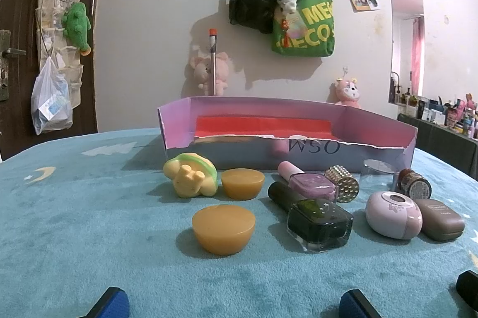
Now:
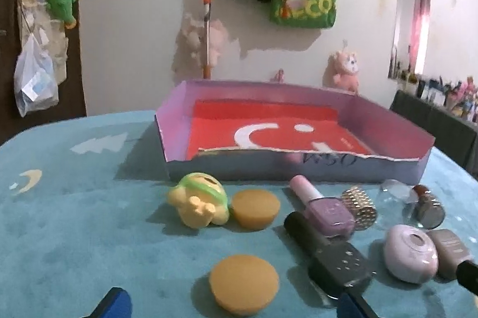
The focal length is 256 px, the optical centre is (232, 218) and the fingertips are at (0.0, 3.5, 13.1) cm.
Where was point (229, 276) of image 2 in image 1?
[210, 218]
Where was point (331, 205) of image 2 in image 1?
[312, 177]
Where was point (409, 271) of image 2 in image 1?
[390, 223]
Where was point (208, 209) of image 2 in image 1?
[197, 175]
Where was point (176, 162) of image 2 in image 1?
[175, 149]
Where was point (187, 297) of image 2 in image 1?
[172, 242]
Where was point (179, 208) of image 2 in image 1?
[173, 179]
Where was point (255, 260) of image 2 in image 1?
[236, 207]
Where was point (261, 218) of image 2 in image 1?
[246, 185]
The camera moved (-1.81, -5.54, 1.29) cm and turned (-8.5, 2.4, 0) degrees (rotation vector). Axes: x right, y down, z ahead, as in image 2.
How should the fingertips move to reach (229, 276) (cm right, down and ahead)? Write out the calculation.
Same point in image 1: (210, 218)
Lens distortion: small
With the camera's turn undone = (210, 218) rotated by (8.5, -2.4, 0) degrees = (199, 180)
Parallax in y = 180 − 276 = -96 px
Pixels from centre = 180 − 218 = -38 px
Depth = (focal length × move down − pixels from centre × move ahead) ÷ parallax = (256 × (-5.54) − (-38) × 1.29) ÷ (-96) = (-1418.24 − (-49.02)) ÷ (-96) = -1369.22 ÷ (-96) = 14.3 cm
Right of the camera = (x − centre x) × depth ÷ focal length = (229 − 232) × 14.3 ÷ 256 = -0.2 cm
Down from the camera = (y − centre y) × depth ÷ focal length = (276 − 218) × 14.3 ÷ 256 = 3.2 cm
From the fingertips = (right, down, depth) − fingertips = (-0.2, 3.2, 14.3) − (0.0, 3.5, 13.1) = (-0.2, -0.3, 1.2) cm
Would the fingertips close on that exact spot? maybe
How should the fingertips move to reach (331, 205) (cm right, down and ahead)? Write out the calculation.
Same point in image 1: (312, 177)
Lens distortion: small
With the camera's turn undone = (312, 177) rotated by (8.5, -2.4, 0) degrees = (303, 138)
Parallax in y = 138 − 205 = -67 px
Pixels from centre = 138 − 218 = -80 px
Depth = (focal length × move down − pixels from centre × move ahead) ÷ parallax = (256 × (-5.54) − (-80) × 1.29) ÷ (-67) = (-1418.24 − (-103.2)) ÷ (-67) = -1315.04 ÷ (-67) = 19.6 cm
Right of the camera ≈ 8.0 cm
Down from the camera ≈ -1.1 cm
From the fingertips = (right, down, depth) − fingertips = (8.0, -1.1, 19.6) − (0.0, 3.5, 13.1) = (8.0, -4.6, 6.5) cm
Would the fingertips close on that exact spot? no
